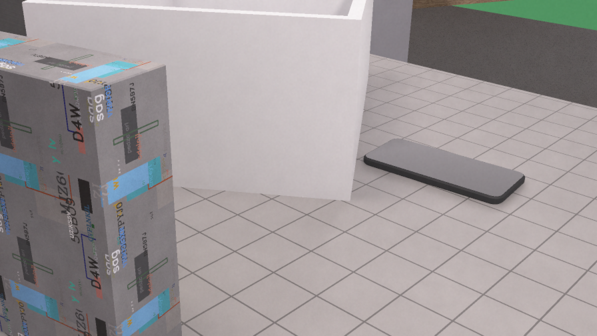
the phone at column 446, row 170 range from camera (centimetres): 68.1
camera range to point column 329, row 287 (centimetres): 50.3
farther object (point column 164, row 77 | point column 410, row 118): point column 410, row 118
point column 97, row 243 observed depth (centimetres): 36.1
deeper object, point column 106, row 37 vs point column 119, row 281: point column 106, row 37
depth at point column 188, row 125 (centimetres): 62.3
